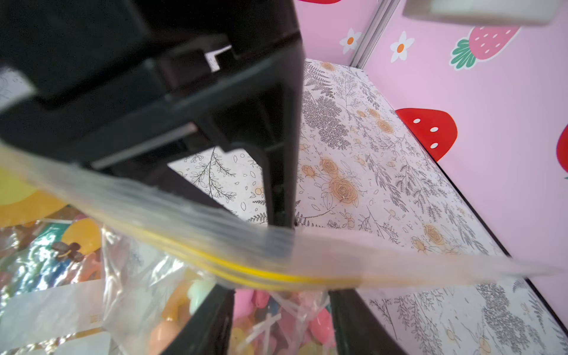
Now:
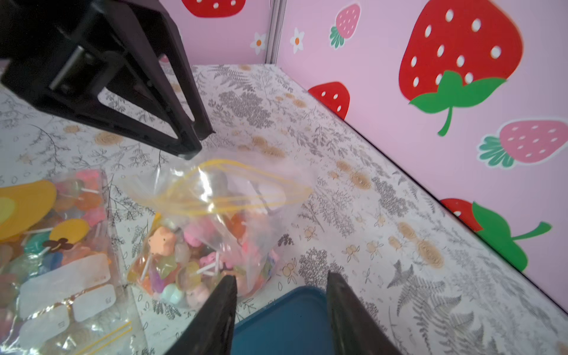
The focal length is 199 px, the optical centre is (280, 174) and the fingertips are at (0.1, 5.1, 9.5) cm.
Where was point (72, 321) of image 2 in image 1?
out of view
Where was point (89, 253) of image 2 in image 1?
[96, 274]
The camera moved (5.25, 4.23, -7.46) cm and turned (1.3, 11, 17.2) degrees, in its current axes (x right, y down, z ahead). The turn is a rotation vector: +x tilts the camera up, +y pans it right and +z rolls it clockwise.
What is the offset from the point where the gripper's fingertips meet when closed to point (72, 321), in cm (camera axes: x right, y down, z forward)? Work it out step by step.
Same point in image 1: out of view, so can't triangulate
Estimated depth ≈ 16.4 cm
Right of the camera ≈ -17.2 cm
Down from the camera ≈ 11.4 cm
From the fingertips = (right, down, depth) - fingertips = (-17.2, 11.4, 16.4) - (0.1, 5.1, 9.5) = (-17.3, 6.3, 6.9) cm
Between the fingers? no
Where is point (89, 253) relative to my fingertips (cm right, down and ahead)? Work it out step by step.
Same point in image 1: (96, 274)
Lens distortion: small
Corrected for the turn = (96, 274) rotated by (-1.3, -11, -17.2) degrees = (58, 371)
Shift in y = 371 - 253 = 118 px
Pixels from centre = 371 - 174 = 197 px
Depth = (focal length · move down - pixels from centre · move ahead) / shift = (199 · 4.23 - 197 · (-7.46)) / 118 = (841.77 - (-1469.62)) / 118 = 2311.39 / 118 = 19.6 cm
Right of the camera ≈ -18.9 cm
Down from the camera ≈ 7.3 cm
From the fingertips = (right, down, depth) - fingertips = (-18.9, 7.3, 19.6) - (0.1, 5.1, 9.5) = (-19.0, 2.2, 10.1) cm
Between the fingers? no
